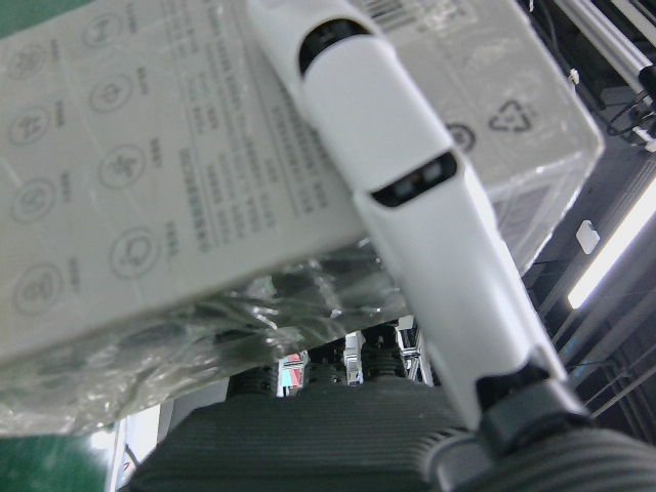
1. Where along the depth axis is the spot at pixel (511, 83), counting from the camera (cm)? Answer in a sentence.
The estimated depth of the spot at pixel (511, 83) from the camera is 11.5 centimeters.
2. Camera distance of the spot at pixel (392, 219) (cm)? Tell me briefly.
The spot at pixel (392, 219) sits 9.9 centimeters from the camera.
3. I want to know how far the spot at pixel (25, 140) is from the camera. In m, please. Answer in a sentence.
The spot at pixel (25, 140) is at a depth of 0.155 meters.
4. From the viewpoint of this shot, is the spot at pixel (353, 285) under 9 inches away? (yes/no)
Yes
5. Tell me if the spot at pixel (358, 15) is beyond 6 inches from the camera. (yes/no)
No
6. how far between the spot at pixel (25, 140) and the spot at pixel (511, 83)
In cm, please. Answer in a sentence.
In the real scene, the spot at pixel (25, 140) and the spot at pixel (511, 83) are separated by 15.0 centimeters, point to point.
